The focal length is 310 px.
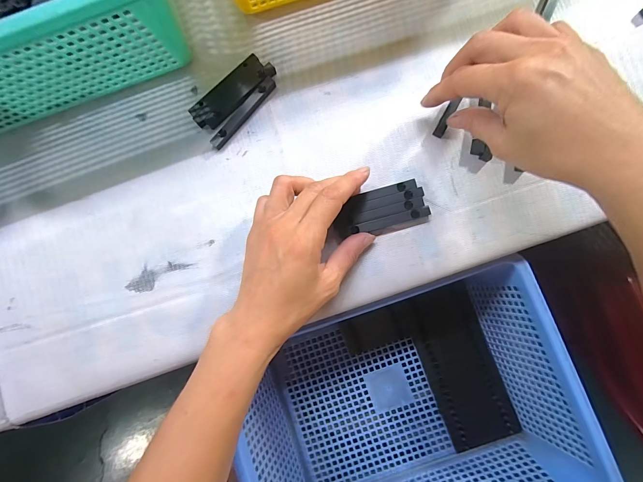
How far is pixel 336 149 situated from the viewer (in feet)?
0.86

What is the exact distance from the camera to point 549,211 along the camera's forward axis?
0.25 meters

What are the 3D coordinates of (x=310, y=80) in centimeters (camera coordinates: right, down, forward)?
(-0.9, -13.9, 26.6)

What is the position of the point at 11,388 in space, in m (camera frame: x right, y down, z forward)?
(-0.268, 0.128, 0.266)

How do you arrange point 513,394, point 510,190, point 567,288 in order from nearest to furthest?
point 510,190
point 513,394
point 567,288

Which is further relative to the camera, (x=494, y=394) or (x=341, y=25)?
(x=494, y=394)

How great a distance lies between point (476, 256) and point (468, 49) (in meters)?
0.15

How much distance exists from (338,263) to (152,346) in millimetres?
174

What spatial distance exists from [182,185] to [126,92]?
100 mm

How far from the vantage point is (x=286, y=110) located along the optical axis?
267mm

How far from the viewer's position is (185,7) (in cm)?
27.6

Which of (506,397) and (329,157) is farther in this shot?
(506,397)

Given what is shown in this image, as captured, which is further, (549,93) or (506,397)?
(506,397)

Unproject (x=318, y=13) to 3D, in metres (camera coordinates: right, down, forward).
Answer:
(-0.002, -0.200, 0.269)

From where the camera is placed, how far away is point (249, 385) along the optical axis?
0.21m

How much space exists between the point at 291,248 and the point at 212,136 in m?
0.14

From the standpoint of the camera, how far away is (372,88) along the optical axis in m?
0.26

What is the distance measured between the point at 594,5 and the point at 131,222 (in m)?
0.44

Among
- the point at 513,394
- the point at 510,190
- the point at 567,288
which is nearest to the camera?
the point at 510,190

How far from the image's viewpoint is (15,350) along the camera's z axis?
0.27 m

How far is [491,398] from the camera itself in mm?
351

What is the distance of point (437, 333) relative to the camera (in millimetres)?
359

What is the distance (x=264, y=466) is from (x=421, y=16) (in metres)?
0.43
